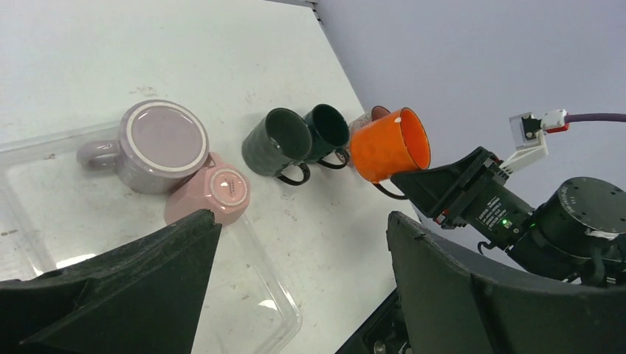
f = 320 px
closest between the dark grey mug at (274, 140) and the pale pink mug at (214, 193)	The pale pink mug
camera range to the spot at (99, 283)	69mm
deeper object, the spot at (449, 196) vs the deep green mug at (327, 127)	The deep green mug at (327, 127)
the lilac mug at (159, 144) z distance from camera	367mm
far object the spot at (613, 144) vs the spot at (80, 68)	The spot at (613, 144)
farther-by the spot at (47, 40) vs the spot at (204, 229)	278mm
